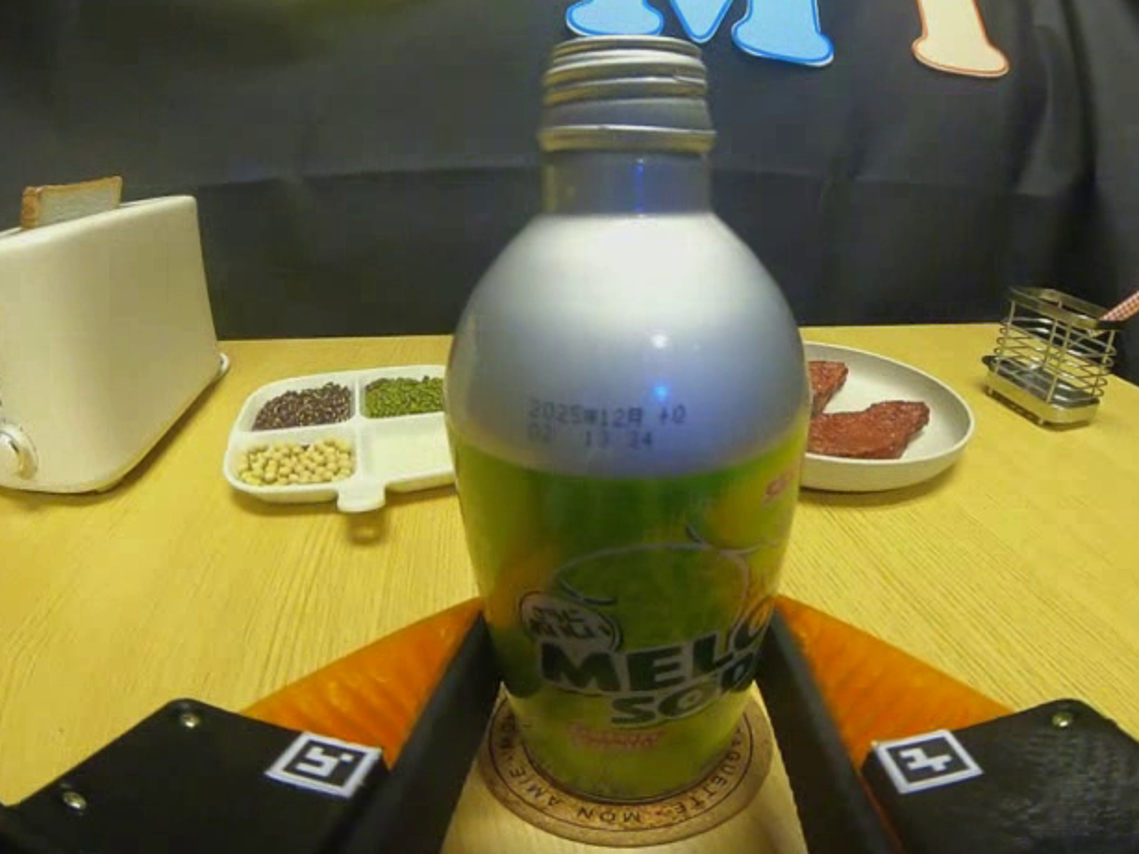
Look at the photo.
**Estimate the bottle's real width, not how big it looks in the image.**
5.6 cm

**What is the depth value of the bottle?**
8.0 cm

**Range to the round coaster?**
11.3 cm

